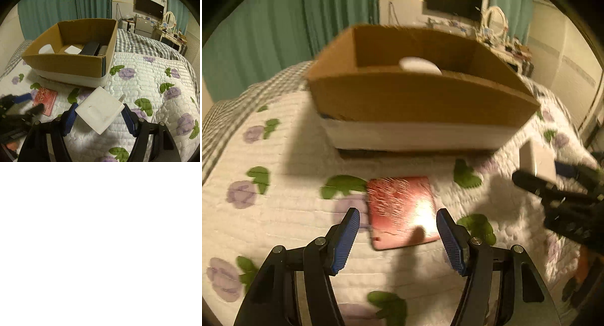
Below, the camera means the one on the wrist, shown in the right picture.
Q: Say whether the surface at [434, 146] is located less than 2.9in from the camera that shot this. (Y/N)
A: N
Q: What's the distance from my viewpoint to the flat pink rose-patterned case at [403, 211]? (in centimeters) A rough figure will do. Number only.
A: 14
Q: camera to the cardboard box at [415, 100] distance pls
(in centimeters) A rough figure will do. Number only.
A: 10
